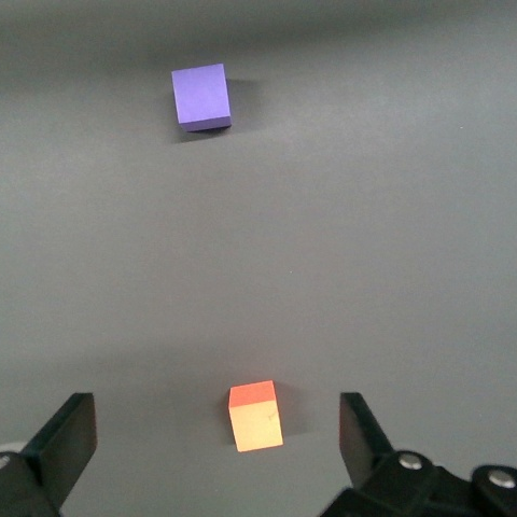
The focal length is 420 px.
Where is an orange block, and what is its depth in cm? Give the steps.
Position in the image: (253, 416)
Edges: (249, 383), (260, 449)
Size in pixels = sqrt((260 - 249)**2 + (449 - 383)**2) = 67 px
Real size ~ 8.6 cm
Depth = focal length * real size / size in pixels = 420 * 8.6 / 67 = 53.9 cm
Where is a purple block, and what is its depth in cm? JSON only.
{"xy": [201, 96], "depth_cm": 48.7}
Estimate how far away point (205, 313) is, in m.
0.580
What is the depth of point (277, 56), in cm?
53.0
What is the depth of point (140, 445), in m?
0.611
